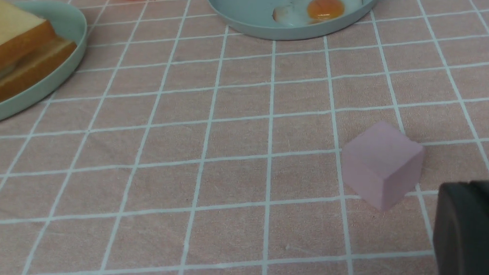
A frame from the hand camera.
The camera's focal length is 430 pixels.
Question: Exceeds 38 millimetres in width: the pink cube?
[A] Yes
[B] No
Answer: A

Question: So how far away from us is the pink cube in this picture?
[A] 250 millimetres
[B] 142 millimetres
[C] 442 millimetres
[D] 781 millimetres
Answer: A

